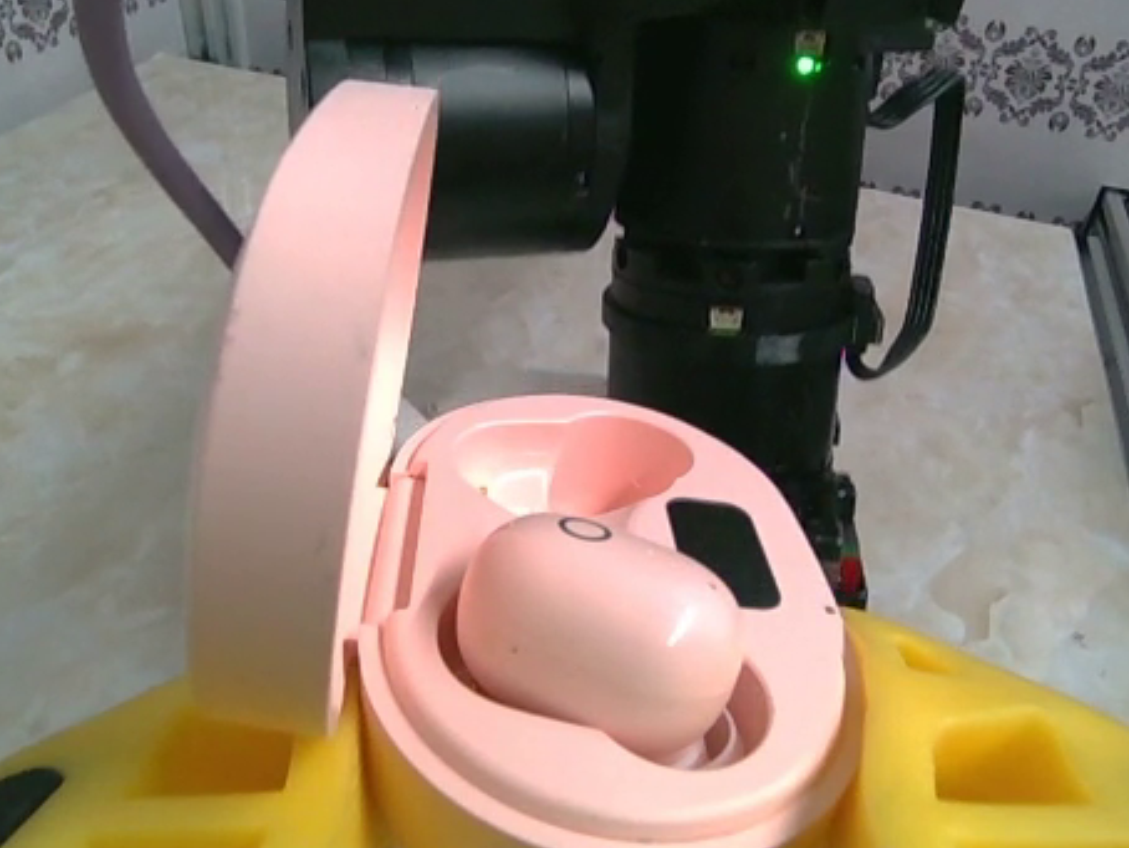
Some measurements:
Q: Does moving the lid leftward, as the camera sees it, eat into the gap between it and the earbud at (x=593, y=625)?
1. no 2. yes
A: 1.
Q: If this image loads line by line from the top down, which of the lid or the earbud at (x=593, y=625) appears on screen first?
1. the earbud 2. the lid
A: 2.
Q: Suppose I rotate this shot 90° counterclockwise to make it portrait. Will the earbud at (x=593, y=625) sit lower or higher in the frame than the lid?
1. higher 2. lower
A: 1.
